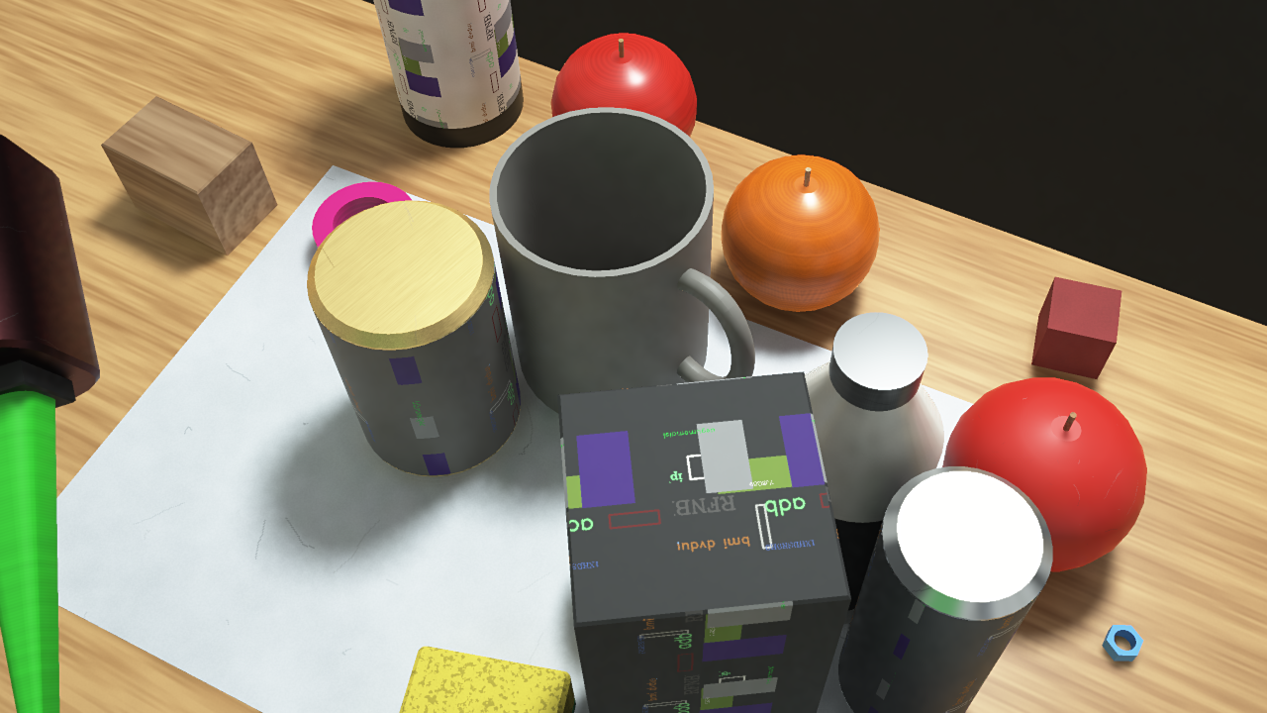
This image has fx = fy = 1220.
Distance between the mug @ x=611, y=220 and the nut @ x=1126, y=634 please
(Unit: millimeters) 287 millimeters
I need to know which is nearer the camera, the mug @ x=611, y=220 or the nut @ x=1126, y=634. The nut
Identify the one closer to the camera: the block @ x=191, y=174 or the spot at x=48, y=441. The spot at x=48, y=441
